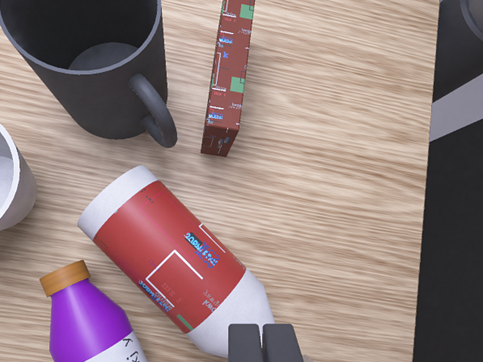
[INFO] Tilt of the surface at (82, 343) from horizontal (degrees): 3 deg
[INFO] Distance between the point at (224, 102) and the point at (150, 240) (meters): 0.101 m
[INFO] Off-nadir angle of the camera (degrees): 14 deg
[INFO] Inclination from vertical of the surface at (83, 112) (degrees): 0 deg
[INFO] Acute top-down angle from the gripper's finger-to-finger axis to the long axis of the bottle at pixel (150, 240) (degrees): 44 deg
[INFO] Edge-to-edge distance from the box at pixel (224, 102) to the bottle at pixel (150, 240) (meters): 0.043 m
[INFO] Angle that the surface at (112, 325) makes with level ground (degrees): 48 deg
